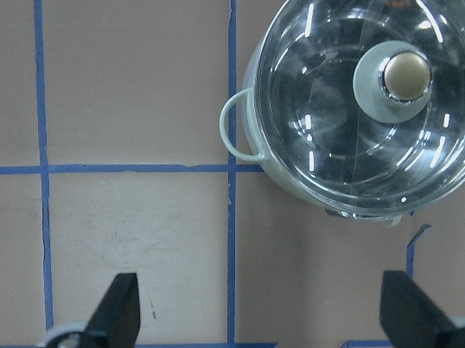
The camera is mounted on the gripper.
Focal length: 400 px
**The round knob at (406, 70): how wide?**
The width of the round knob at (406, 70) is 0.037m.

